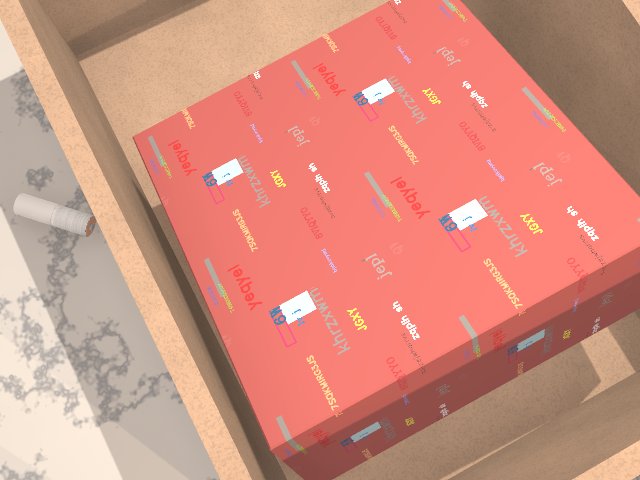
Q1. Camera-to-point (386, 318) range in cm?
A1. 32.7 centimeters

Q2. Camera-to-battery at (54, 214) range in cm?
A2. 47.4 centimeters

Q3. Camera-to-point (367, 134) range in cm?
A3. 37.7 centimeters

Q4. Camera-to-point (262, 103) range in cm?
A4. 40.3 centimeters

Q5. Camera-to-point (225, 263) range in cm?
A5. 35.9 centimeters

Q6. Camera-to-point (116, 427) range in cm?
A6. 45.6 centimeters

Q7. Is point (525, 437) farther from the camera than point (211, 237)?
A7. Yep

